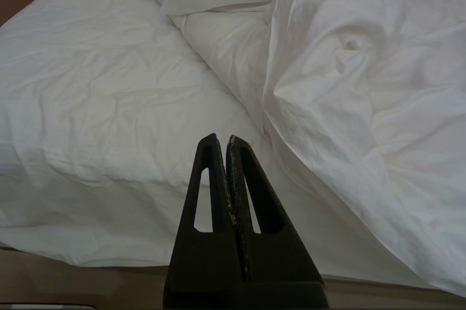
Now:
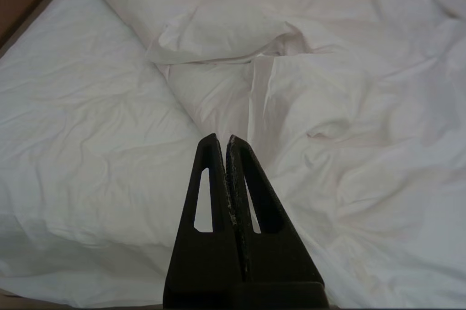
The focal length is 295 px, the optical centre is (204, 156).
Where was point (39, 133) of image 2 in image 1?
[47, 71]
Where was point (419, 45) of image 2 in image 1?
[452, 11]
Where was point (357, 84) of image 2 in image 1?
[392, 4]
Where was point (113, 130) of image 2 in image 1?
[124, 72]
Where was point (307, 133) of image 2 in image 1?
[339, 31]
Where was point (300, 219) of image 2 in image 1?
[330, 122]
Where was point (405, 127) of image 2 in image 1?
[442, 76]
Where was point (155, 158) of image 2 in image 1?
[165, 97]
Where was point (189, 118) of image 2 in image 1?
[204, 66]
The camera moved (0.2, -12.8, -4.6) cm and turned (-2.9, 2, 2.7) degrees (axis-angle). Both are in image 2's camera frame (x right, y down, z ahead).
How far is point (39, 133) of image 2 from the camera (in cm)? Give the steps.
In image 1: (47, 71)
Lens distortion: small
Corrected for the turn = (47, 71) rotated by (2.9, -2, -2.7) degrees = (27, 61)
Parallax in y = 61 - 133 = -72 px
Pixels from centre = 61 - 156 = -95 px
Depth = (focal length × move down - pixels from centre × move ahead) / parallax = (295 × (-12.8) - (-95) × (-4.6)) / (-72) = (-3776 - 437) / (-72) = -4213 / (-72) = 58.5 cm
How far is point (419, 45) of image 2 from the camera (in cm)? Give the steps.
In image 1: (452, 11)
Lens distortion: small
Corrected for the turn = (452, 11) rotated by (2.9, -2, -2.7) degrees = (434, -15)
Parallax in y = -15 - 45 = -60 px
Pixels from centre = -15 - 156 = -171 px
Depth = (focal length × move down - pixels from centre × move ahead) / parallax = (295 × (-12.8) - (-171) × (-4.6)) / (-60) = (-3776 - 786.6) / (-60) = -4562.6 / (-60) = 76.0 cm
